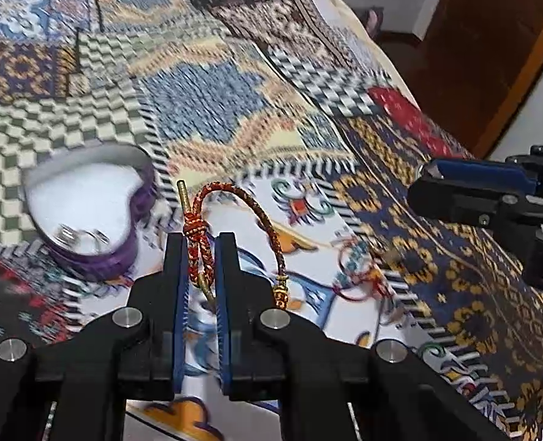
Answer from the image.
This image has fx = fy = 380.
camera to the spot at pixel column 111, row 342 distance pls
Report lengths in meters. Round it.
0.07 m
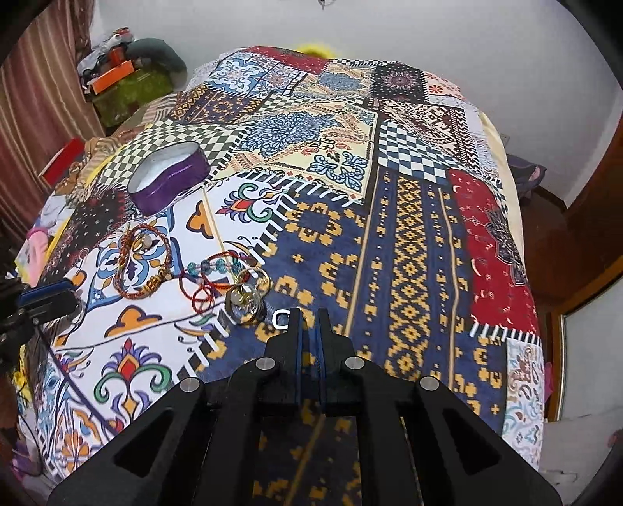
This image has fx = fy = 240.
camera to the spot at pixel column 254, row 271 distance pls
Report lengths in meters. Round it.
0.14 m
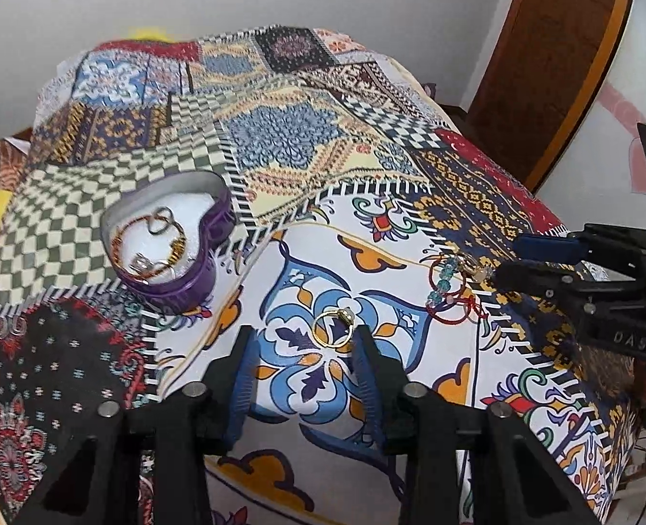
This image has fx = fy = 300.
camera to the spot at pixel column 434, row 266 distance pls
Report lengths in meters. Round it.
0.17 m
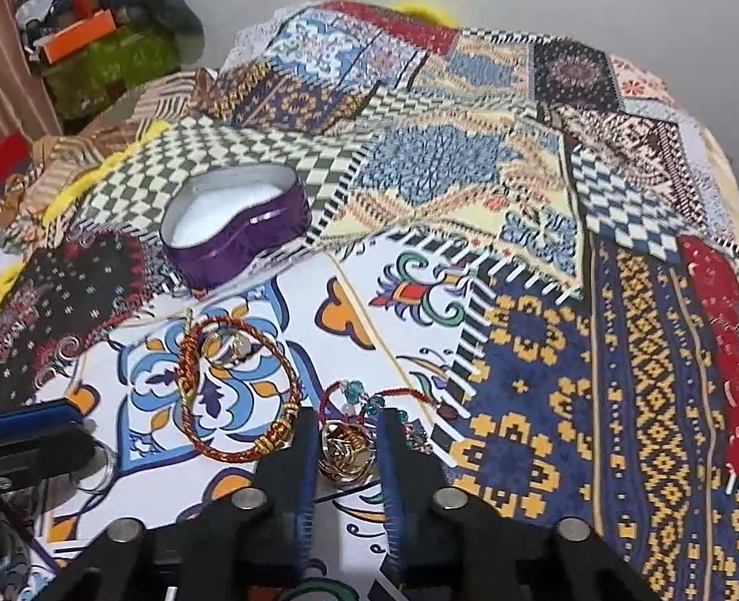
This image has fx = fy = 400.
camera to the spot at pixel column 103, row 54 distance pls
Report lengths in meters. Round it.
1.03 m
